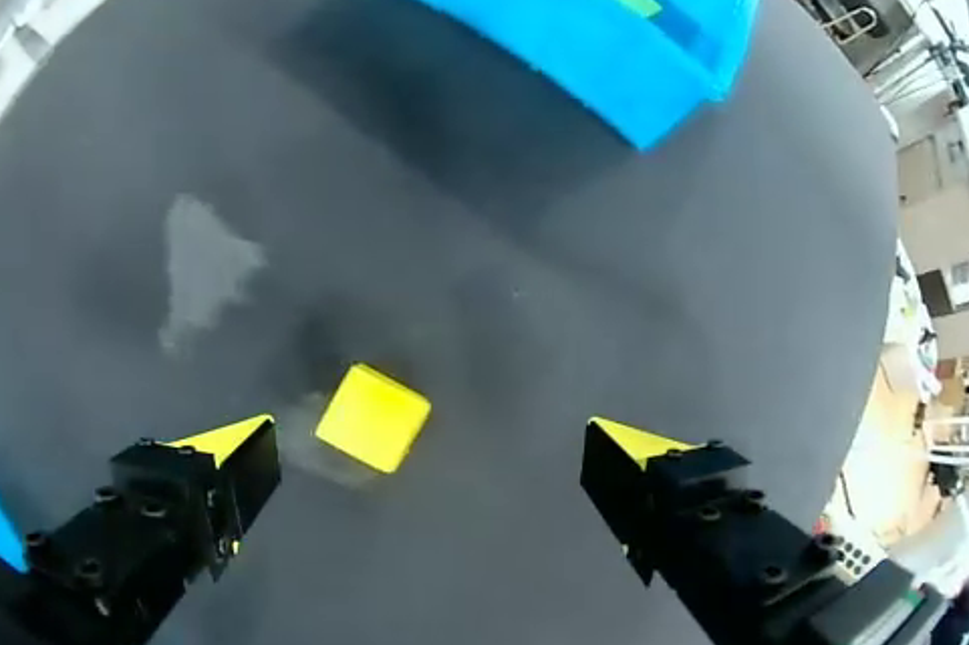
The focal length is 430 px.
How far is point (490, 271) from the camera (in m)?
0.187
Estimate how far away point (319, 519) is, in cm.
16.0
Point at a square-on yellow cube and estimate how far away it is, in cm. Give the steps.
Position in the image: (375, 420)
Edges: (334, 397), (414, 441)
Size in the image = √((414 - 334)² + (441 - 397)²) = 91 px
Real size ≈ 3.2 cm
Depth = focal length · real size / size in the image = 430 · 3.2 / 91 = 15.1 cm
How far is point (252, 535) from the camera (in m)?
0.155
